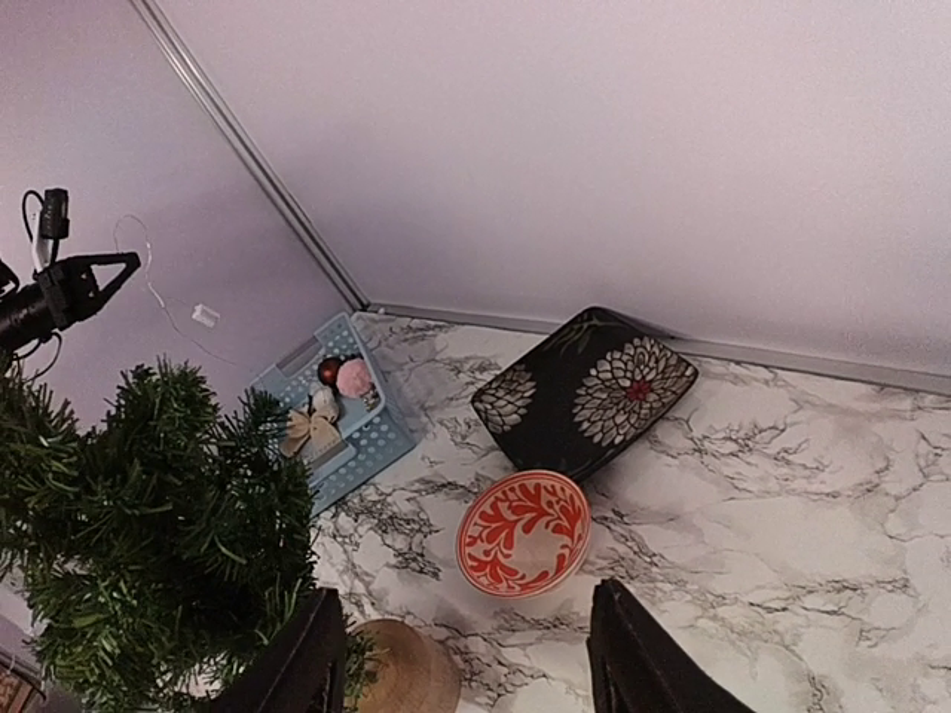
Measured along the camera's axes, the move that sends the basket located at <378, 438> to where the pink pom-pom located at <354, 382> is comes to 2.2 inches left, 2.3 inches up and 5.4 inches forward.
Moving the dark flowered square plate located at <562, 412> over to the pink pom-pom requires a horizontal shift in the frame to the left.
